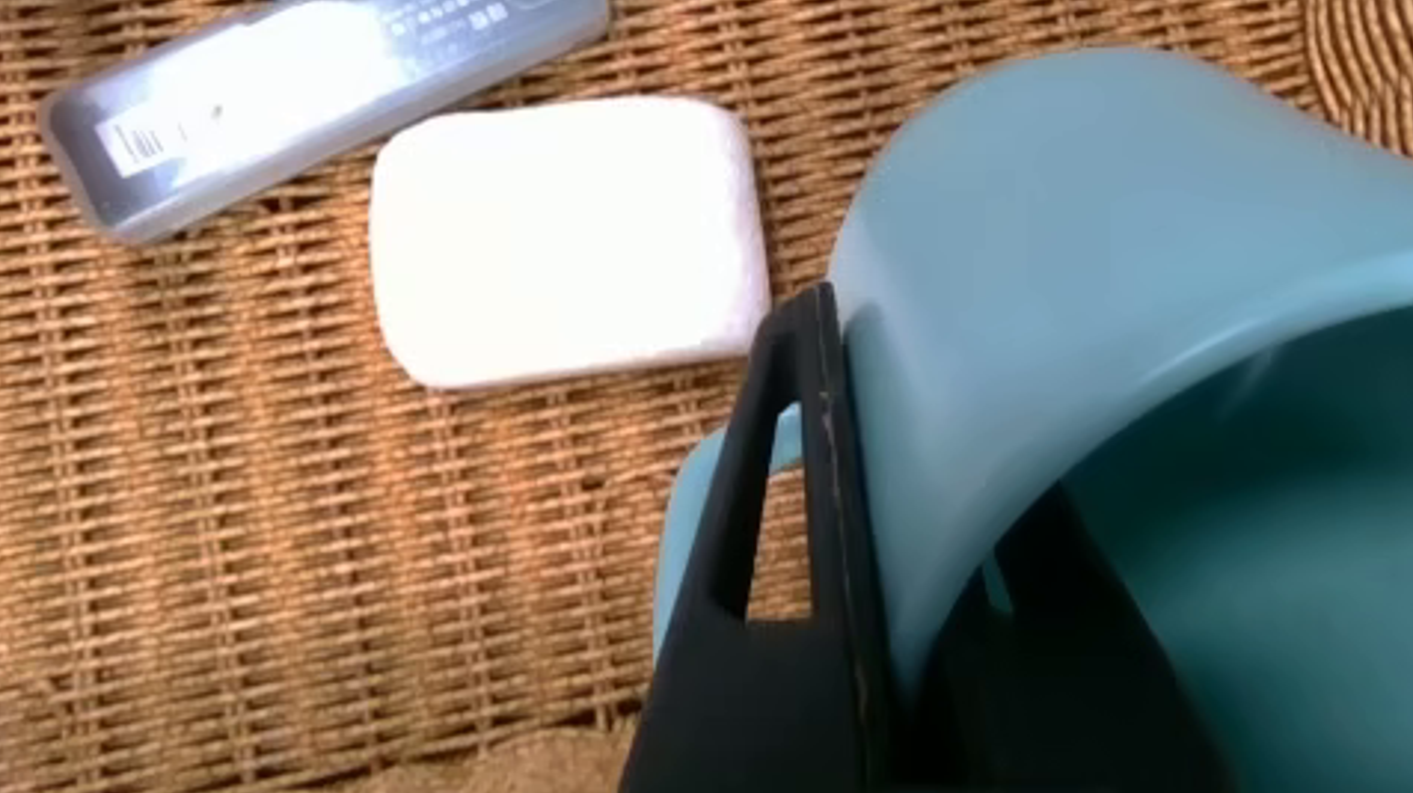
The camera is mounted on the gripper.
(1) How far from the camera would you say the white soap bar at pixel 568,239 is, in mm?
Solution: 206 millimeters
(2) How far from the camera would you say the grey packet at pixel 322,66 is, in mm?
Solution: 217 millimeters
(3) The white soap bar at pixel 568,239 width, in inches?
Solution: 2.3 inches
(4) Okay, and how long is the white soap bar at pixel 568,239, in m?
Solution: 0.083 meters
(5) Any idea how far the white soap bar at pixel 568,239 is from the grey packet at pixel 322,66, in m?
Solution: 0.072 meters
